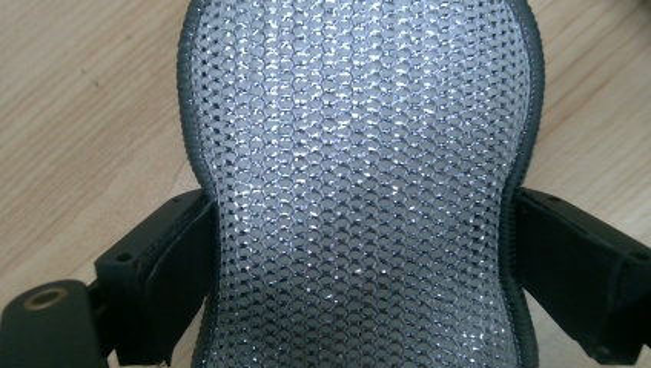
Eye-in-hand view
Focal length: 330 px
Prompt: Along the viewing direction, how far away is pixel (289, 189) in millimeters? Return JSON.
Response: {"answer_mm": 78}

Prompt: Tell me how far it is between pixel (13, 258) and pixel (459, 126). Report lengths in millimeters. Return JSON.
Response: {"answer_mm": 147}

Prompt: Depth reading at pixel (467, 157) in millimeters? Return JSON.
Response: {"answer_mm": 78}

Prompt: Tell me the distance from the viewpoint to pixel (453, 293). Report lengths in millimeters. Return JSON.
Response: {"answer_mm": 80}

Prompt: Tell me the distance from the viewpoint to pixel (13, 249). Report lengths in millimeters. Return JSON.
Response: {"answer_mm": 113}

Prompt: Need to know how much deeper pixel (13, 258) is than pixel (459, 126). Report lengths in millimeters. Return JSON.
Response: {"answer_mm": 36}

Prompt: How much distance separates the camera from pixel (209, 62) in millimeters? Return JSON.
Response: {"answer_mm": 76}

Prompt: If you measured straight from pixel (453, 293) to pixel (289, 189) with a ruler, what would you get in millimeters? Return JSON.
Response: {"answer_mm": 47}

